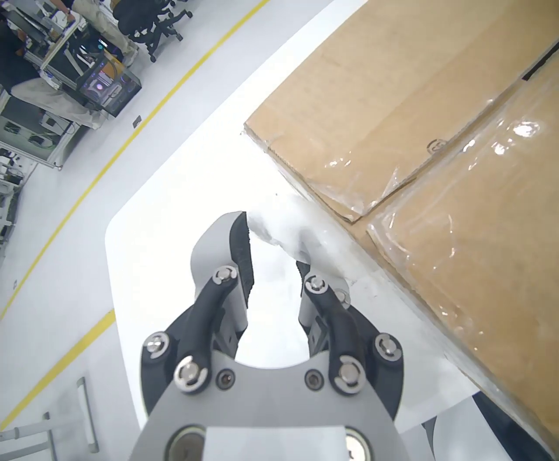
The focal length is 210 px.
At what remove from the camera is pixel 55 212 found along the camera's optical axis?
2.219m

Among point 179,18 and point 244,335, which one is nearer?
point 244,335

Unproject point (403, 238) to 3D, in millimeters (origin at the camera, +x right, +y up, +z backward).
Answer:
(58, -2, -91)

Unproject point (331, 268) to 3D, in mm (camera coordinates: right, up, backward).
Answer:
(27, -17, -96)

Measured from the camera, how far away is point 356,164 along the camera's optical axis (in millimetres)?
112

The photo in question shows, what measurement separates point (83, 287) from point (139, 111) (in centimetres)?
164.0

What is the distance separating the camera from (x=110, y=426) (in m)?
1.118

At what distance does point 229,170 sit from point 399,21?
30.9cm

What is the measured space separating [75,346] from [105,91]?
7.630ft

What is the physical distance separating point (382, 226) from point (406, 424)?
23.3cm

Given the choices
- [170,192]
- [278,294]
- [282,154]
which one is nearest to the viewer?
[282,154]

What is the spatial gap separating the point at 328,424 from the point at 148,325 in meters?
0.417

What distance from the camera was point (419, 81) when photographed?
0.356ft

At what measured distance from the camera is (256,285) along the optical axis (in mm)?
303

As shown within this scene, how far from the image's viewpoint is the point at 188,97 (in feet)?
5.269

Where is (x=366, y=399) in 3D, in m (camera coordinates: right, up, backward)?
(0.026, -0.046, -0.055)

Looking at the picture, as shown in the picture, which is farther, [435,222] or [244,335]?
[244,335]

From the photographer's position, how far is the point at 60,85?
6.164 ft

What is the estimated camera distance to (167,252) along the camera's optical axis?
398mm

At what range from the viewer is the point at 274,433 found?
0.050m

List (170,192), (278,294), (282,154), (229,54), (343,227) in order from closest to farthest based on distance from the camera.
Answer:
(343,227), (282,154), (278,294), (170,192), (229,54)

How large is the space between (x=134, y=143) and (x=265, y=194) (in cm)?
202.3

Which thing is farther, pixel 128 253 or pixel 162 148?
pixel 162 148
